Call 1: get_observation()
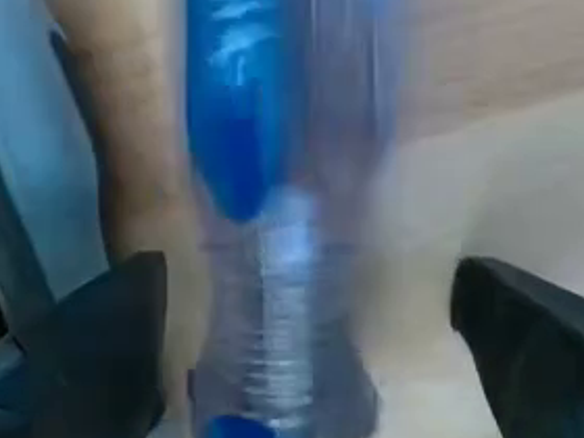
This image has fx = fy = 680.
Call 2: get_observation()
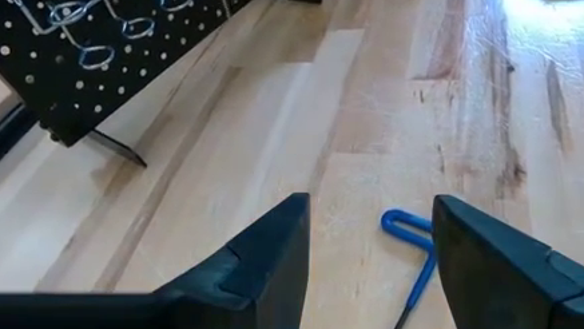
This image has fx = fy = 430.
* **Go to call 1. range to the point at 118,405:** 83 mm.
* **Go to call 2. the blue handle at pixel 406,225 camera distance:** 260 mm.
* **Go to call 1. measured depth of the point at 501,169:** 96 mm.
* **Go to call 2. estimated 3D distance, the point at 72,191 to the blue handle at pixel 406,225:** 266 mm.
